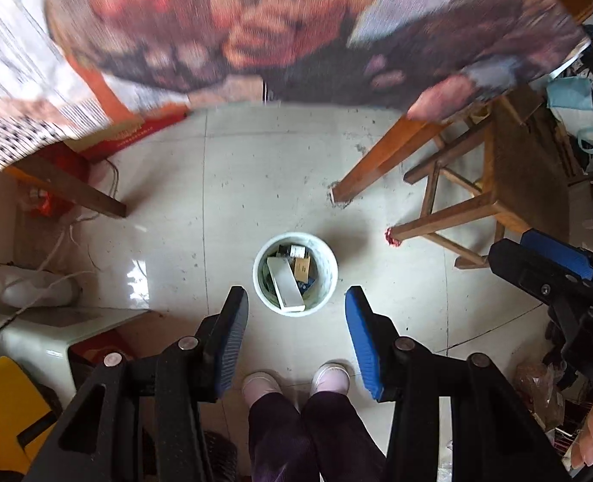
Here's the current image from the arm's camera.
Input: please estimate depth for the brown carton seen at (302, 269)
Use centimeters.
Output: I'd say 66.1 cm.
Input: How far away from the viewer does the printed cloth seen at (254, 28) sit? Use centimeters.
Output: Looks like 12.4 cm.
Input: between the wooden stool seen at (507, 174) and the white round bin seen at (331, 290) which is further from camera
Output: The white round bin is the more distant one.
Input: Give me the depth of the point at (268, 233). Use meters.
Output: Approximately 0.735 m.
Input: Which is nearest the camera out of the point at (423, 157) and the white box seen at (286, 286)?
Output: The white box seen at (286, 286), it seems.
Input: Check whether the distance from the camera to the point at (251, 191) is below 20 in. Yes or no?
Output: no
